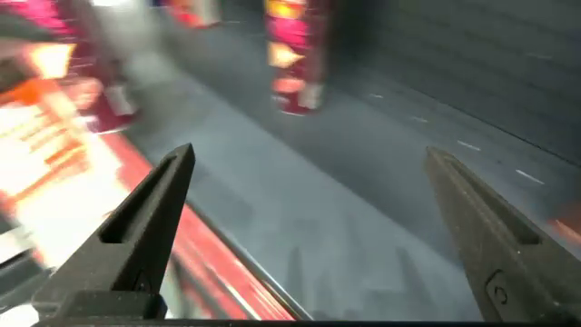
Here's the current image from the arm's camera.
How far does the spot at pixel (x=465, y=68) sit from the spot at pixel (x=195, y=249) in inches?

15.7

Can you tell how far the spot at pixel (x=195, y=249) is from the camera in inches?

12.4

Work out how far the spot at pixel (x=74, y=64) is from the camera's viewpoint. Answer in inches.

12.5

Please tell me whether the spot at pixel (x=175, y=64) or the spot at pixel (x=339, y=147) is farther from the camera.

spot at pixel (x=175, y=64)

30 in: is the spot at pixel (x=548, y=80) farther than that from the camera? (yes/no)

No

